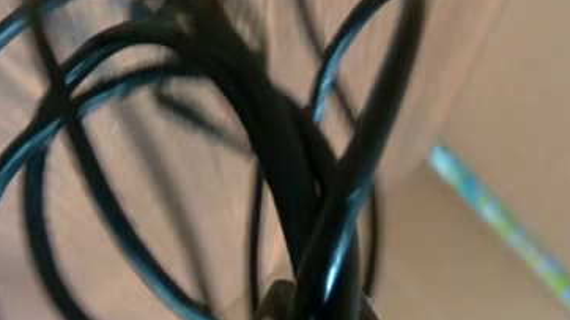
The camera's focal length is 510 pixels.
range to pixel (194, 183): 20.3in.
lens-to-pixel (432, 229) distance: 38.7in.
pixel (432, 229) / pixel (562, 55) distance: 17.7in.
